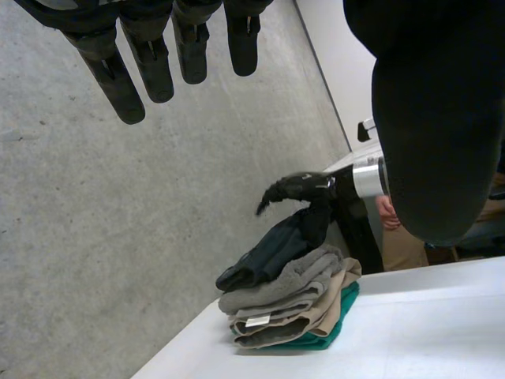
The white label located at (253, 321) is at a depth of 54 centimetres.
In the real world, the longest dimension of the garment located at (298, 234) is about 26 centimetres.
